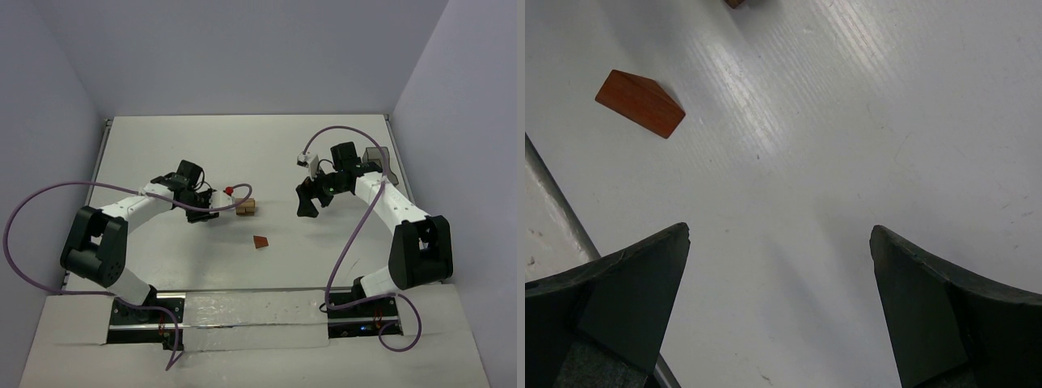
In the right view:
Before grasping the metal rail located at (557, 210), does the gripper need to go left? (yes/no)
yes

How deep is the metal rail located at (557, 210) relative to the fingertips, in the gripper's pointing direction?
around 4.0 inches

